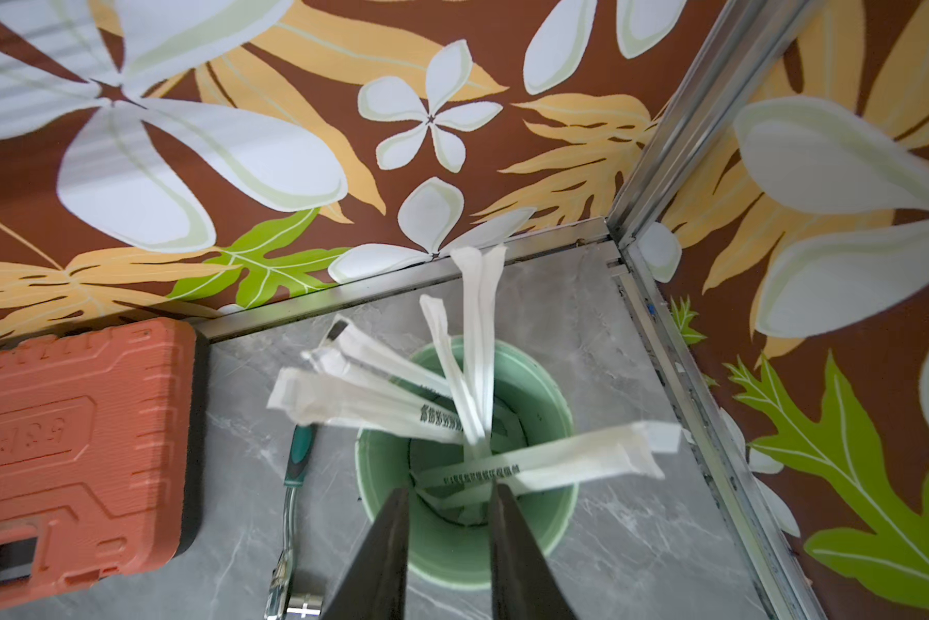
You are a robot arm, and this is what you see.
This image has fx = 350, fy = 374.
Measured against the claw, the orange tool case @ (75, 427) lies left.
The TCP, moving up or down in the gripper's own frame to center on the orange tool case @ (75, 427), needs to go 4.7 in down.
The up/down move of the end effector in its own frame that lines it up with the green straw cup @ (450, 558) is 3.7 in down.
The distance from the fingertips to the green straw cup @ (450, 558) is 4.0 in.
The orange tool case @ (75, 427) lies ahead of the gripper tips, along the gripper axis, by 5.8 in.
